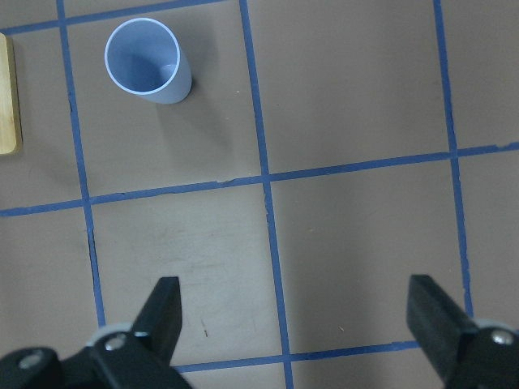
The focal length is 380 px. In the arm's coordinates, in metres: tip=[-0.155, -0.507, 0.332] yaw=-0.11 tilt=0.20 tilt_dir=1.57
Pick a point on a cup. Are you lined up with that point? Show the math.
Cup: pixel (147, 64)
Spot straight below the gripper: (287, 222)
Error right in the image ~ -0.169 m
Error up in the image ~ 0.198 m
Image right, in the arm's axes = (cos(yaw), sin(yaw)) = (cos(-0.11), sin(-0.11)) = (0.994, -0.110)
Image up, in the arm's axes = (-sin(yaw), cos(yaw)) = (0.110, 0.994)
Move = error right * image right + error up * image up = -0.169 * (0.994, -0.110) + 0.198 * (0.110, 0.994) = (-0.146, 0.215) m
Target = tip + move = (-0.155, -0.507) + (-0.146, 0.215) = (-0.301, -0.292) m
Length of the move = sqrt((-0.146)**2 + 0.215**2) = 0.260 m
Lined up (within 0.02 m)? 0.260 >= 0.02, so no
